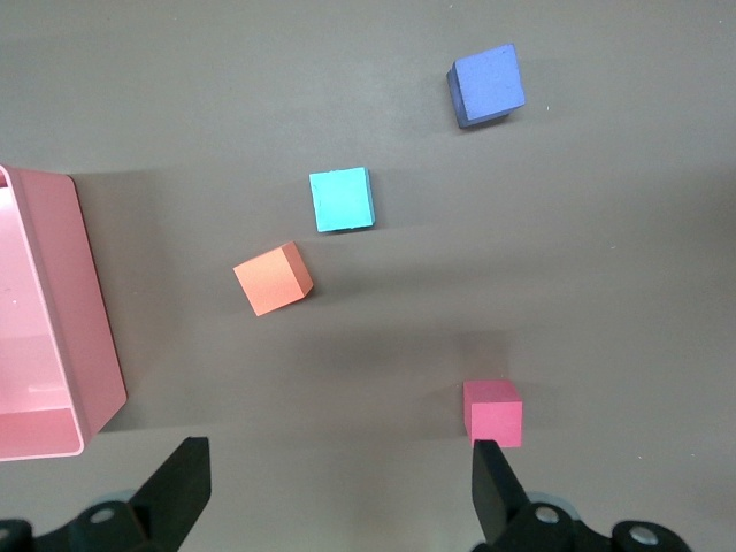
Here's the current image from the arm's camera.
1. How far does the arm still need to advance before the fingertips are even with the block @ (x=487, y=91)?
The block @ (x=487, y=91) is 28.8 cm ahead.
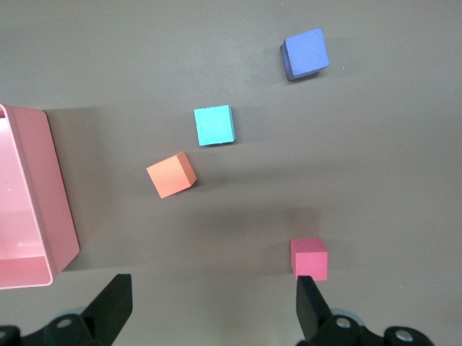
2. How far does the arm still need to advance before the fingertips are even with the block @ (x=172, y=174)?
The block @ (x=172, y=174) is 32.3 cm ahead.
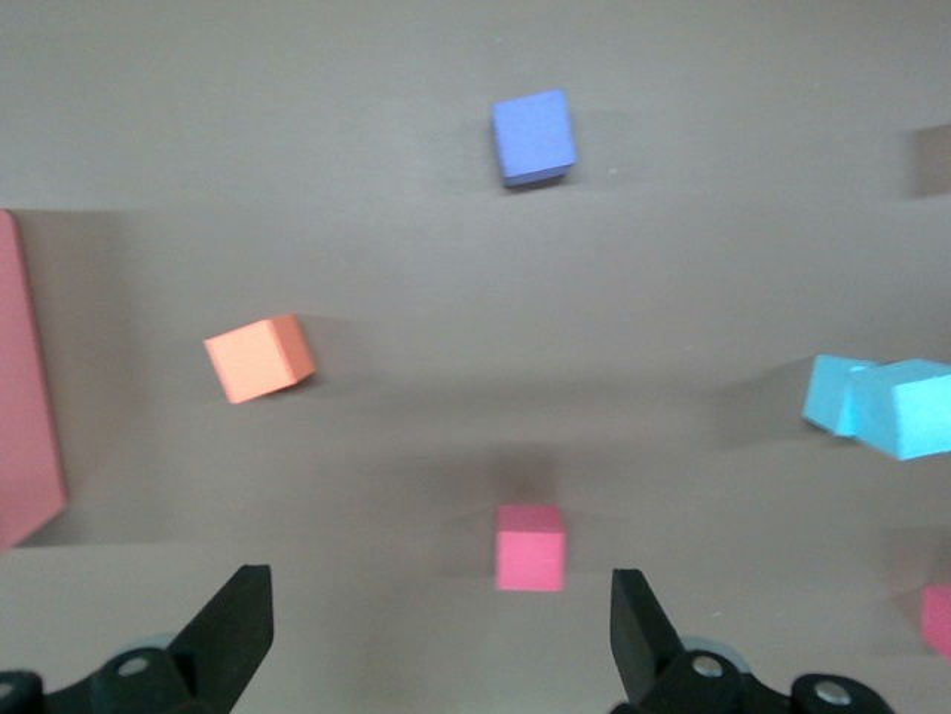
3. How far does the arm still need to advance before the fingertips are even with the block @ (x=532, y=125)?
The block @ (x=532, y=125) is 31.0 cm ahead.
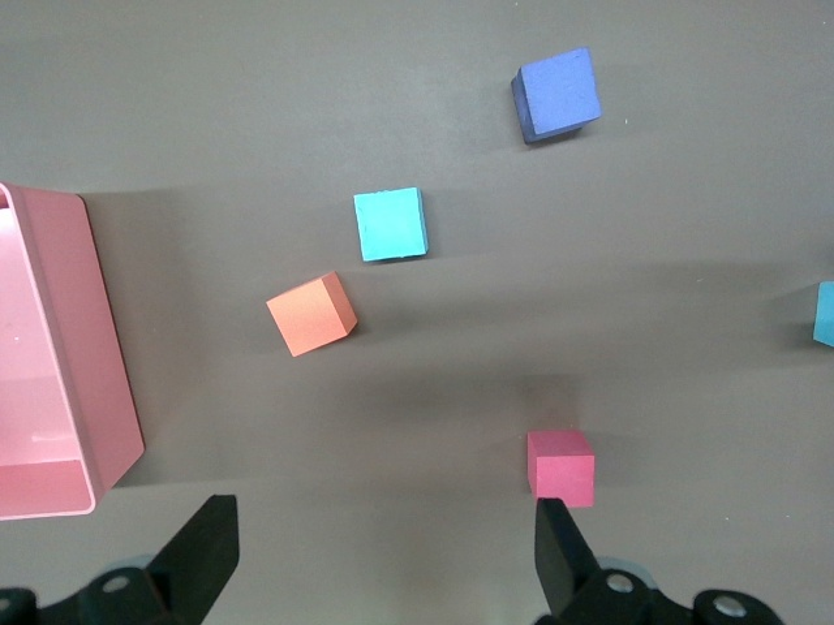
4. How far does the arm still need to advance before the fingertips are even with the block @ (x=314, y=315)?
The block @ (x=314, y=315) is 31.9 cm ahead.
